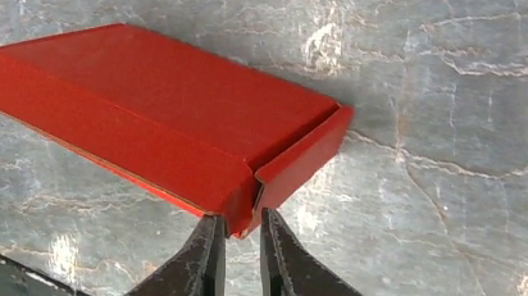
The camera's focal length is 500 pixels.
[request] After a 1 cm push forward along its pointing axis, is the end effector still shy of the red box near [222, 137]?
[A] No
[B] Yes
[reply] [B] Yes
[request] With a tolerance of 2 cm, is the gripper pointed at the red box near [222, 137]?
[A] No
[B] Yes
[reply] [B] Yes
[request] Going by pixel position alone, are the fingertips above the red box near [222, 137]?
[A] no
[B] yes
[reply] [A] no
